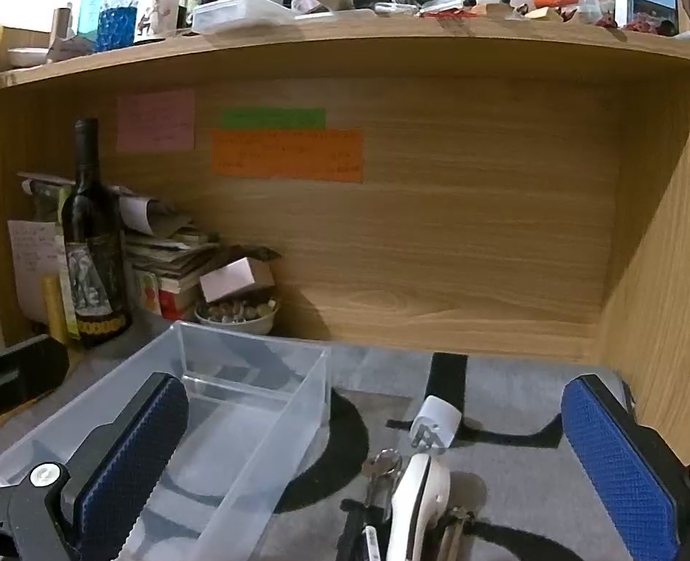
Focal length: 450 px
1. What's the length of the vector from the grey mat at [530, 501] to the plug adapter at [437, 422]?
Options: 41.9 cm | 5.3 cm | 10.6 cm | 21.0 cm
10.6 cm
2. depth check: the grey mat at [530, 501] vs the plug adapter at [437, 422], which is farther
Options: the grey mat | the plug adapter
the plug adapter
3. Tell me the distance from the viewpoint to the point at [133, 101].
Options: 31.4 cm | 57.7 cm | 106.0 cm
57.7 cm
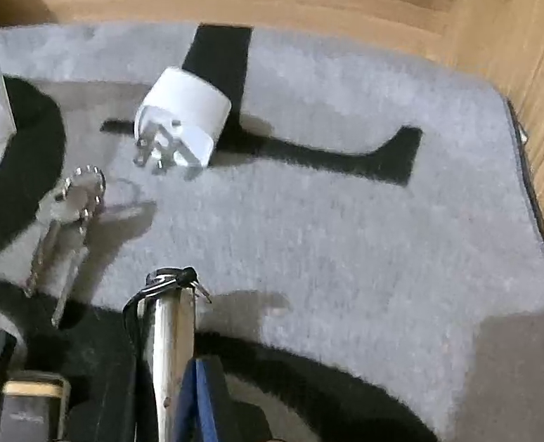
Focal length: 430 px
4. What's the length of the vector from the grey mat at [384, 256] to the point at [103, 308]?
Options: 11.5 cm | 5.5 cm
11.5 cm
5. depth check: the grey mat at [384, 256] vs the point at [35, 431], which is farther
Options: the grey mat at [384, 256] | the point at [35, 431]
the grey mat at [384, 256]
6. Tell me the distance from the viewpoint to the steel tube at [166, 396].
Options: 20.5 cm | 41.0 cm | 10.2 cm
10.2 cm
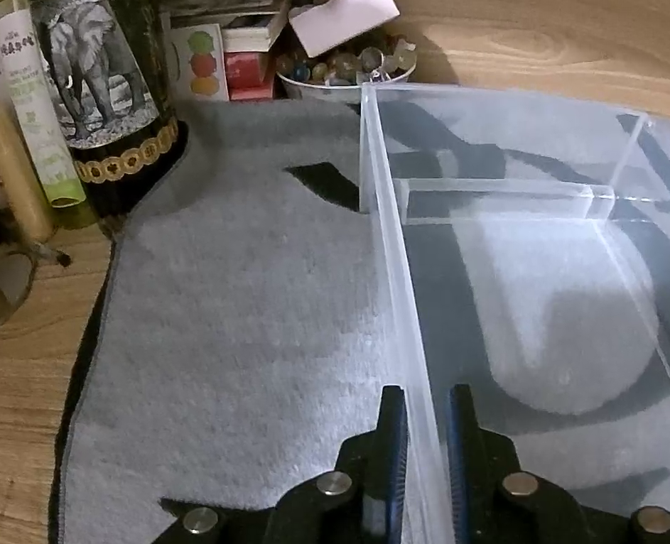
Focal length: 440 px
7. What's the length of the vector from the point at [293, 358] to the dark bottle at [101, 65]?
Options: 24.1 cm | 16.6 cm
16.6 cm
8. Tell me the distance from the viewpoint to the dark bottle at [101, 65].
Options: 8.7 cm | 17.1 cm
17.1 cm
